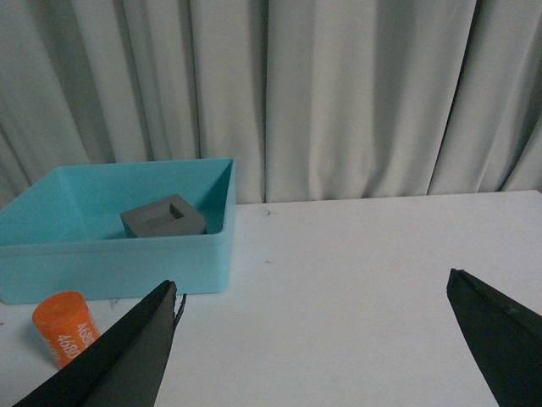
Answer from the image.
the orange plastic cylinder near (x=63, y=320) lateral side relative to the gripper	left
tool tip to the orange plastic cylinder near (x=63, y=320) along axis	14.8 cm
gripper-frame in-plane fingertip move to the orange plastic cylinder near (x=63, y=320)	left: 20.9 cm; down: 18.5 cm
